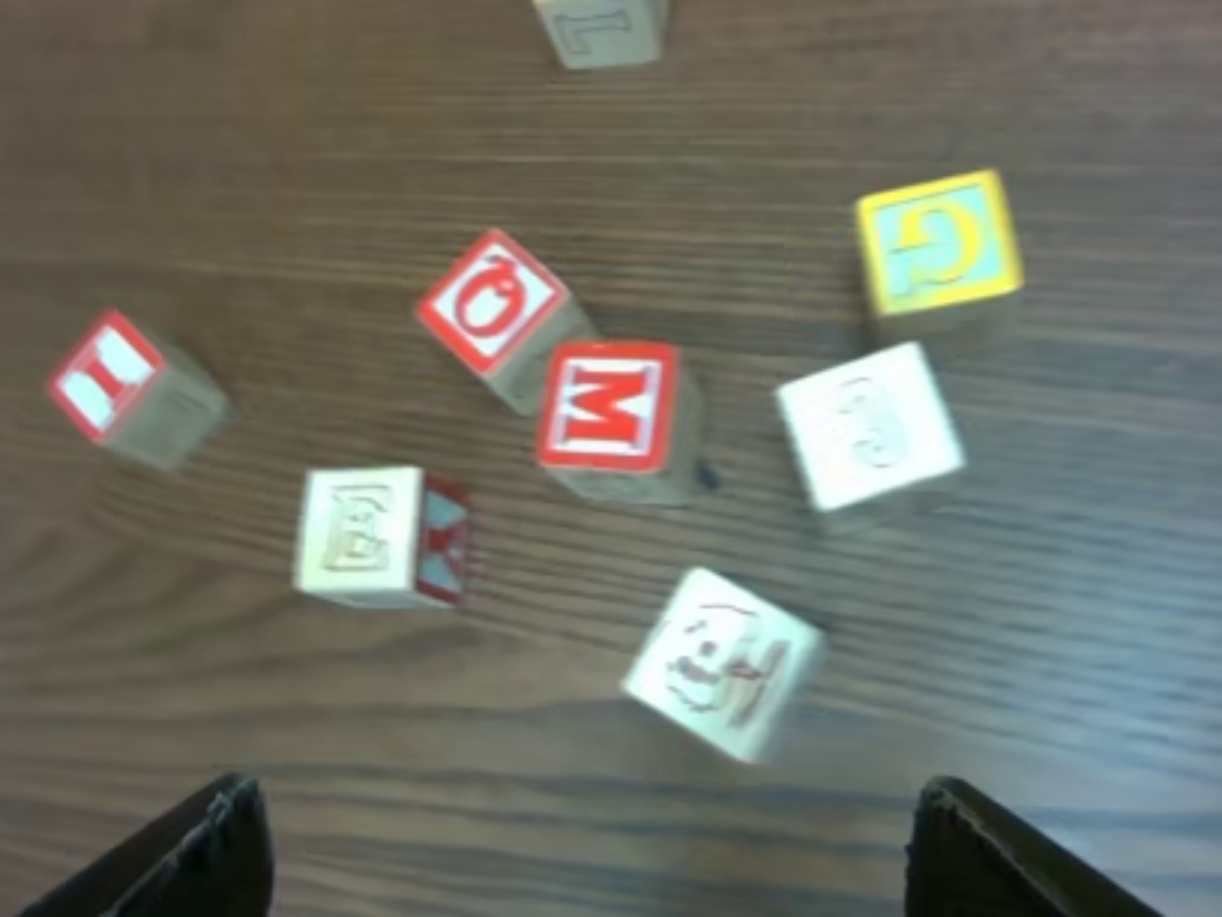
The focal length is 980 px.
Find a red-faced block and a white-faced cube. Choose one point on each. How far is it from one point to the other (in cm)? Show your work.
Red-faced block: at (624, 418), depth ~ 21.6 cm
White-faced cube: at (729, 657), depth ~ 19.4 cm
Difference in the image plane ~ 5.3 cm
Depth difference = 21.6 - 19.4 = 2.2 cm
Total distance = sqrt(difference in the image plane**2 + depth difference**2) = sqrt(5.3**2 + 2.2**2) = 5.7 cm
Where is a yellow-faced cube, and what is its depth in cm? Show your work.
Pixel: (935, 226)
Edges: (867, 271), (1013, 240)
Size in pixels = sqrt((1013 - 867)**2 + (271 - 240)**2) = 149 px
Physical size ~ 3.0 cm
Distance from the camera = focal length * physical size / size in pixels = 980 * 3.0 / 149 = 19.7 cm
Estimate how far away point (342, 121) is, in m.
0.308
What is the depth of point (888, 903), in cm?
20.2
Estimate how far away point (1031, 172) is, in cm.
23.6
